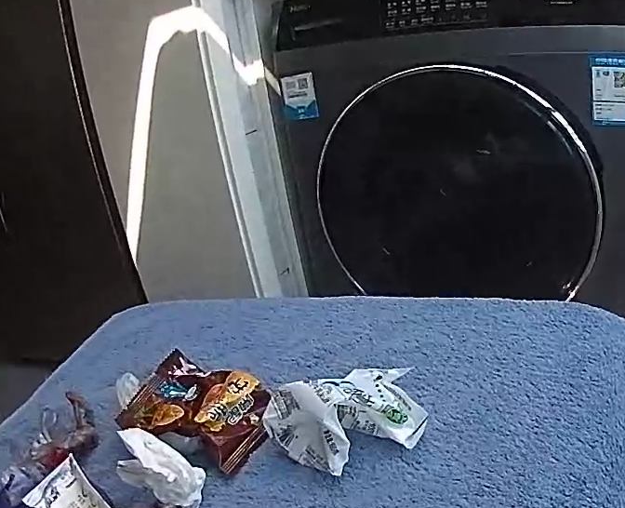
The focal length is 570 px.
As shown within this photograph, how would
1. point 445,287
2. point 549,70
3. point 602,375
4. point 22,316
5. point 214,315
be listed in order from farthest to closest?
1. point 22,316
2. point 445,287
3. point 549,70
4. point 214,315
5. point 602,375

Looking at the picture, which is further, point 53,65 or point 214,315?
point 53,65

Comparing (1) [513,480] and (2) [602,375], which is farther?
(2) [602,375]

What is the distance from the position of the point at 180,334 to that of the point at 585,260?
1.987 ft

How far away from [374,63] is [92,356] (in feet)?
1.95

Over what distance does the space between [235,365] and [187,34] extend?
26.25 inches

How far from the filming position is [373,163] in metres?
0.94

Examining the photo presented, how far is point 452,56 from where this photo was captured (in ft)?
2.68

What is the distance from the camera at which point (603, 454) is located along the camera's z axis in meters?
0.32

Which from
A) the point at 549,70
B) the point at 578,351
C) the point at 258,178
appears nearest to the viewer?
the point at 578,351

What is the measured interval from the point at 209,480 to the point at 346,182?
2.212ft

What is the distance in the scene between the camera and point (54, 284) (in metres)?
1.52

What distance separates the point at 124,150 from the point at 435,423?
94.3cm

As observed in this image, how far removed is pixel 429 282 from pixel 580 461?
2.206 ft

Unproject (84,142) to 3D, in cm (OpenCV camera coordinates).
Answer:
(-52.4, -27.9, 123.2)

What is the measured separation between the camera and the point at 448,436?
37.0 centimetres

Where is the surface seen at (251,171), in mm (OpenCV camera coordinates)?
(-117, -158, 1075)

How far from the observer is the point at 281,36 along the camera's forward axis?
96.6 cm

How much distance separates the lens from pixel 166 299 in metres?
1.24

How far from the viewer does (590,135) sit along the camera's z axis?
30.29 inches

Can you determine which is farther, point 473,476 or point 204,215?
point 204,215

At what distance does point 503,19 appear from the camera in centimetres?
76.8

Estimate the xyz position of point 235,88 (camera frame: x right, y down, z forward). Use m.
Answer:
(-0.148, -0.308, 1.026)
